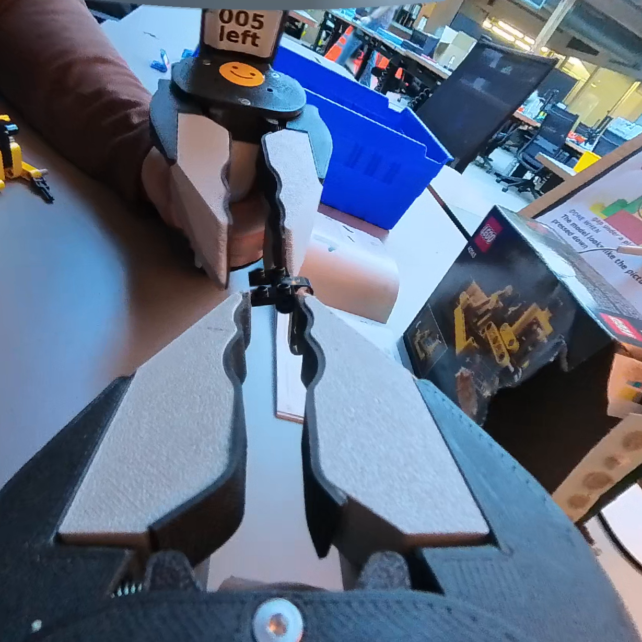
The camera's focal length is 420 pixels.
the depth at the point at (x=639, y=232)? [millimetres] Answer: Looks like 334 millimeters.
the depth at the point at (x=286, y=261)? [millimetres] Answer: Looks like 174 millimeters.
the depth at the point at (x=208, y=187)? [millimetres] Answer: Looks like 179 millimeters.
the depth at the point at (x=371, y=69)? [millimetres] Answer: Looks like 5050 millimeters.
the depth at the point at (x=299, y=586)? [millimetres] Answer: Looks like 173 millimeters.
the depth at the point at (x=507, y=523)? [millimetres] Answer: Looks like 68 millimeters.
